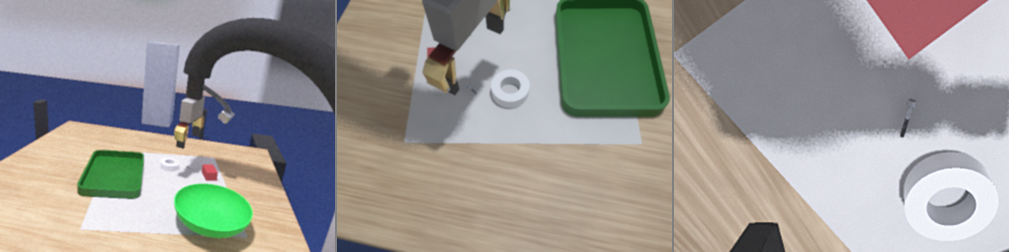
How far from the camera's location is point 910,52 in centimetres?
14.7

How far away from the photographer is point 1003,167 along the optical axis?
19.5cm

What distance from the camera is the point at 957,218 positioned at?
0.202 metres

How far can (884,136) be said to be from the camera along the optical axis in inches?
7.79

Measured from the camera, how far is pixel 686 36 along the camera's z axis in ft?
0.621

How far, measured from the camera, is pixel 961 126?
0.187 meters

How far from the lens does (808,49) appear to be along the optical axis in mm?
182

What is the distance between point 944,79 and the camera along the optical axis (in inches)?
6.97

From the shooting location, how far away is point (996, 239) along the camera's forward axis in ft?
0.728
